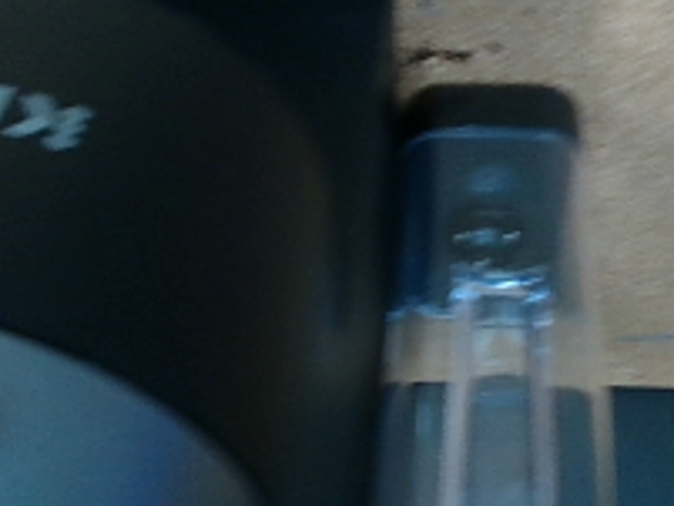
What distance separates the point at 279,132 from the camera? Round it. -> Around 20 cm
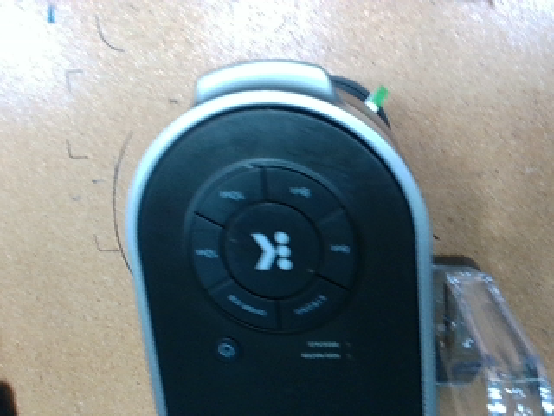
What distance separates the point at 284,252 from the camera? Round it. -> Around 20 cm
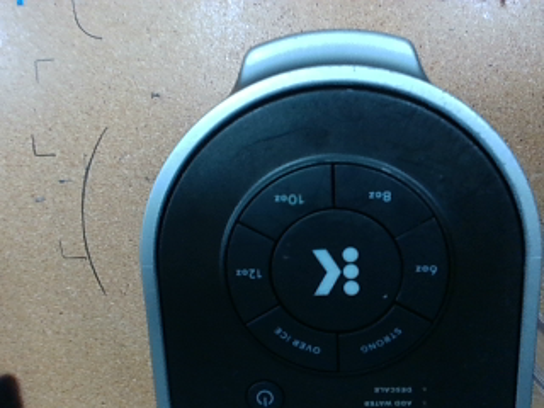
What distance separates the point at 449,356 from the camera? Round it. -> Around 16 cm
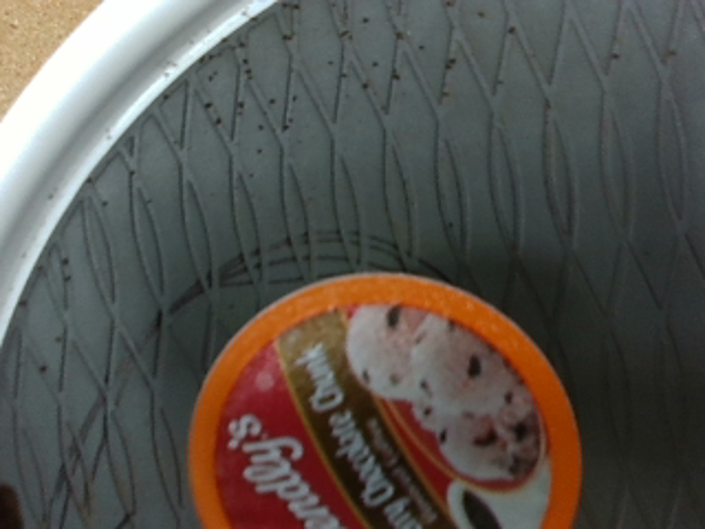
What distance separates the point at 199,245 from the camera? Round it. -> Around 13 cm
